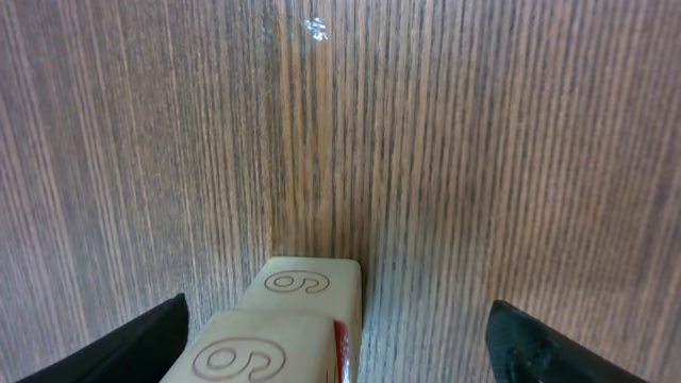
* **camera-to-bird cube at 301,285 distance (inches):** 3.6
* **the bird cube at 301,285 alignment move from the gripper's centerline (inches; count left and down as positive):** 0.4, -0.4
